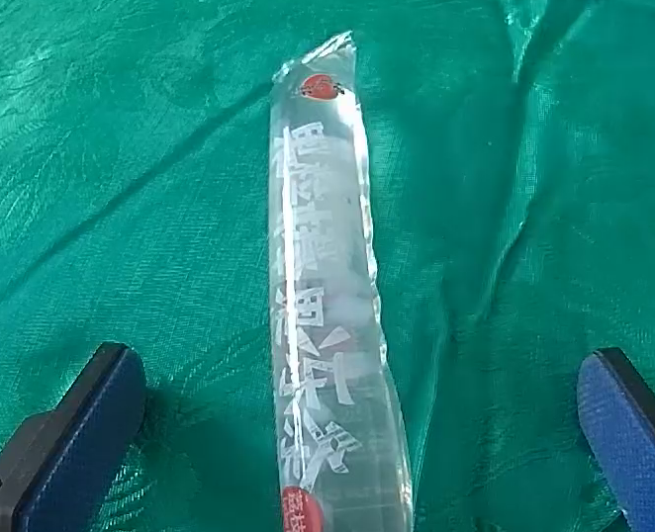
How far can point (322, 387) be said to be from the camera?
10.7cm

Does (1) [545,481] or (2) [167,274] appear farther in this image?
(2) [167,274]

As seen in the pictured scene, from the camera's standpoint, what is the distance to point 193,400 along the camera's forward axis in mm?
116

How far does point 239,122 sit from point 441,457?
9.5cm

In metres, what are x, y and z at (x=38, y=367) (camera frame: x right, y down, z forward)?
(-0.062, 0.023, 0.120)

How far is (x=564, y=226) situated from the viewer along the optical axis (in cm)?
13.1

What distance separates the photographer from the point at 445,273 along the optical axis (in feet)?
0.417

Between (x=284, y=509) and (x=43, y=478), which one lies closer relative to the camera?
(x=43, y=478)

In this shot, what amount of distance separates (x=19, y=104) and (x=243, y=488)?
0.129 meters

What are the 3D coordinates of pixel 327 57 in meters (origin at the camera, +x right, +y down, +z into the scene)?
(0.000, -0.054, 0.152)

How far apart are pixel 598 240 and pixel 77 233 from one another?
0.121m

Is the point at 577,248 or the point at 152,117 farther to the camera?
the point at 152,117

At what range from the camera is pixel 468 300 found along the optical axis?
124 mm

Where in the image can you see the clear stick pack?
(339, 379)

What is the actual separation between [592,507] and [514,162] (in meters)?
0.082

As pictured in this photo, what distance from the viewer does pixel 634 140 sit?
142mm

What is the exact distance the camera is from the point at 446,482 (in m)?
0.105

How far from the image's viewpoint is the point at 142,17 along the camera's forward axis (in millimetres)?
178
